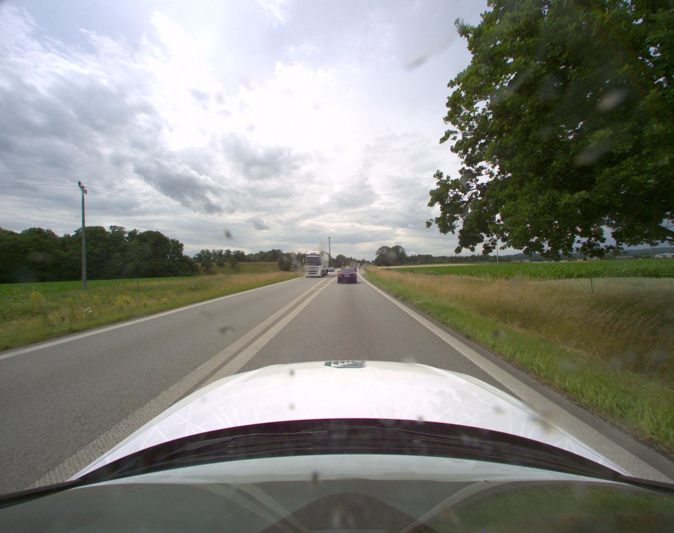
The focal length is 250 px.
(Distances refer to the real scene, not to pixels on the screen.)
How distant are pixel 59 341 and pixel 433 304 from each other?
369 inches

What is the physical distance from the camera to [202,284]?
24543mm

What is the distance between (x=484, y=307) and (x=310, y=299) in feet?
23.0

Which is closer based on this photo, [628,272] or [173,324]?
[173,324]

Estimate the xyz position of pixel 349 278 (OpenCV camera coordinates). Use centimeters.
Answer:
(68, 119, 2208)

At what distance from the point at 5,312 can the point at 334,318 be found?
1296 centimetres

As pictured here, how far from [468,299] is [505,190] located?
5749 mm

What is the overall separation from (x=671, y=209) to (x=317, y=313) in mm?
9130

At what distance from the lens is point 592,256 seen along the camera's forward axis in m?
10.4

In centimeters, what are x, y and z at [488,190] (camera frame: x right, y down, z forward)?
(444, -220, 760)

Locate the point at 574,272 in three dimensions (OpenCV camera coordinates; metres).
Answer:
(19.51, 0.64, 21.13)

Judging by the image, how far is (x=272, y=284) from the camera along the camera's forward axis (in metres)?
22.6

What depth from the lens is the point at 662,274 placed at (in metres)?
19.6

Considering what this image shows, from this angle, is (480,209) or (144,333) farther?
(480,209)

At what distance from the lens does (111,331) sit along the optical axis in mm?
6272

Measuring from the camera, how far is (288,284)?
76.1 ft

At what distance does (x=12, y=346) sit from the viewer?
503cm

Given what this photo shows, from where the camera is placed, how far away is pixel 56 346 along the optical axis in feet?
16.6

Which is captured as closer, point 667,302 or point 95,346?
point 95,346

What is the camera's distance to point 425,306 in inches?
338

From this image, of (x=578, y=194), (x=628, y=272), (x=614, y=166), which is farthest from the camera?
(x=628, y=272)

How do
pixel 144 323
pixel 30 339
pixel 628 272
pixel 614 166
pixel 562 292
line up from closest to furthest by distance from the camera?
pixel 614 166 < pixel 30 339 < pixel 144 323 < pixel 562 292 < pixel 628 272

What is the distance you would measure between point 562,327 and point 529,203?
11.7ft
